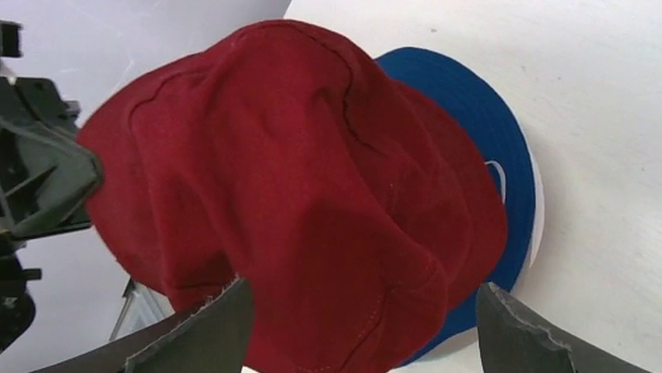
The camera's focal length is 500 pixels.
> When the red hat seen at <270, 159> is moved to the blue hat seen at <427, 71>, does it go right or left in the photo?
Right
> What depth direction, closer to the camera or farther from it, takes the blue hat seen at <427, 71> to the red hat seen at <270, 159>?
Closer
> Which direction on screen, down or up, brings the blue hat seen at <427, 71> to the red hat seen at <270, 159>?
Down
